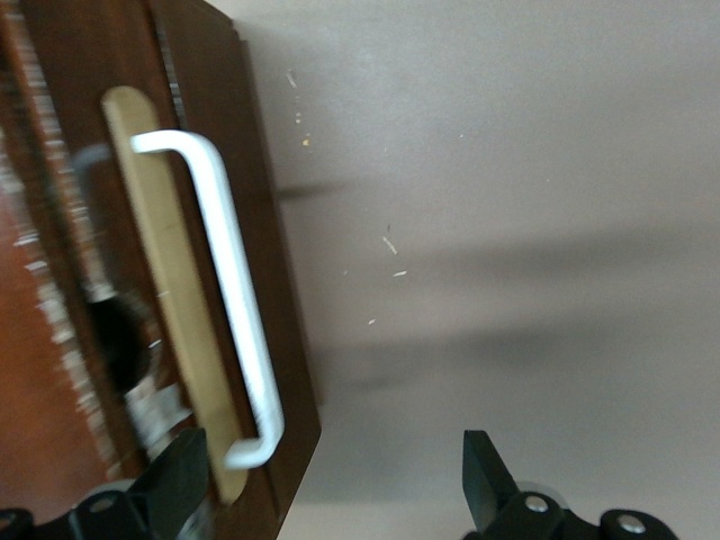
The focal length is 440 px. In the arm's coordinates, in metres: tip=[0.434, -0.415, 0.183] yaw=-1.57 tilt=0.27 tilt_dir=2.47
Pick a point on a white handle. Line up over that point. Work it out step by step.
White handle: at (249, 452)
Going straight down, the gripper lands at: (392, 280)
Gap right in the picture ≈ -0.055 m
Gap up in the picture ≈ -0.042 m
Picture right, in the arm's axes = (cos(yaw), sin(yaw)) = (cos(-1.57), sin(-1.57)) = (0.001, -1.000)
Picture up, in the arm's axes = (-sin(yaw), cos(yaw)) = (1.000, 0.001)
Move = gap right × picture right + gap up × picture up = -0.055 × (0.001, -1.000) + (-0.042) × (1.000, 0.001) = (-0.042, 0.055) m
Target = tip + move = (0.434, -0.415) + (-0.042, 0.055) = (0.392, -0.360) m
Distance to move = √((-0.042)² + 0.055²) = 0.069 m
Lined up to begin with (within 0.02 m)? 0.069 ≥ 0.02, so no
